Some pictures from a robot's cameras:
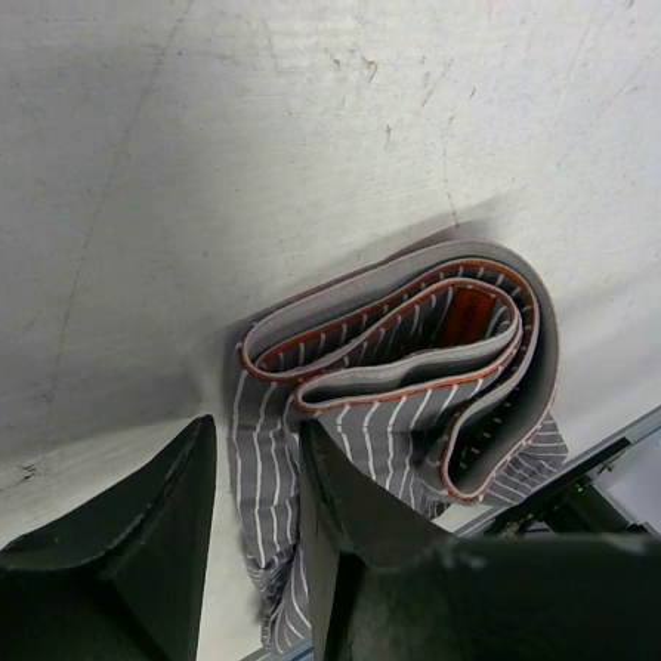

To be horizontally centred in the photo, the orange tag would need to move left.
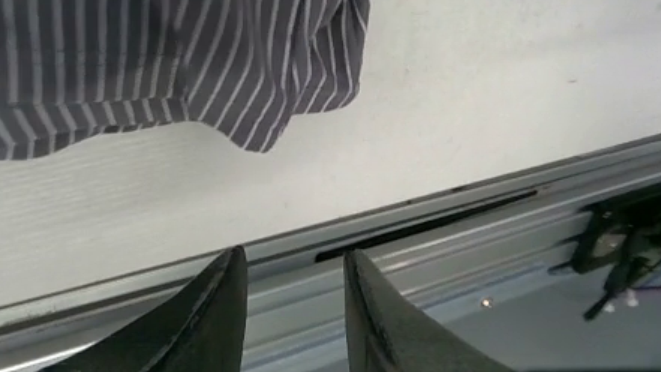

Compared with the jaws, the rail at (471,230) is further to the right in the image.
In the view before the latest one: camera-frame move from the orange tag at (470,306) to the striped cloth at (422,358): 1.6 cm to the left, 1.4 cm down and 1.1 cm back
